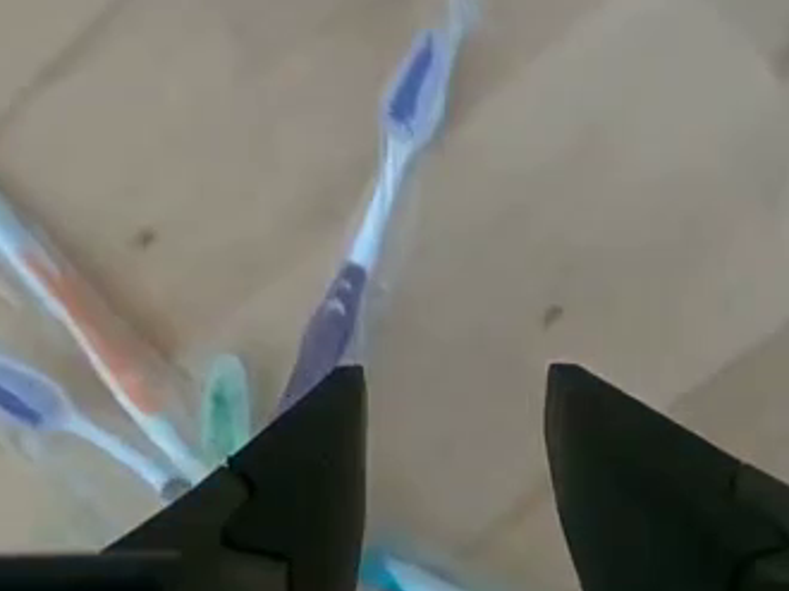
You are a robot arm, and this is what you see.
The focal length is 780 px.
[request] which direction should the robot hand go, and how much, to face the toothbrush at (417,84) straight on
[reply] Left: 0.1 cm / up: 2.8 cm.
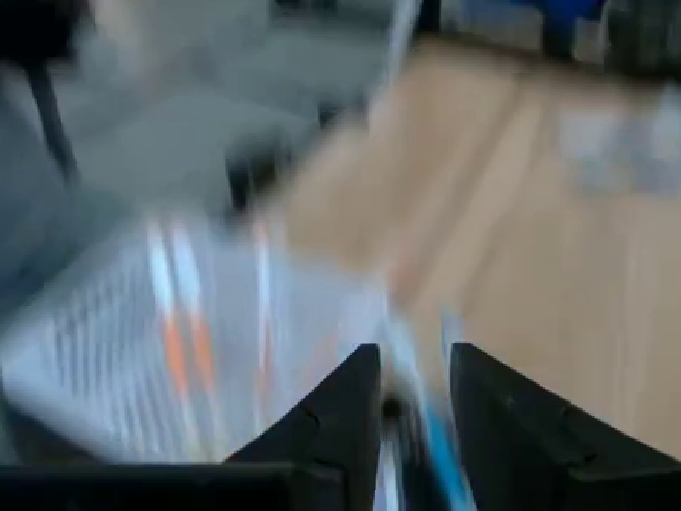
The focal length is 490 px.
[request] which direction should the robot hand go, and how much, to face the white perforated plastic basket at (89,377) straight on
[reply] Left: 20.4 cm / down: 13.1 cm.
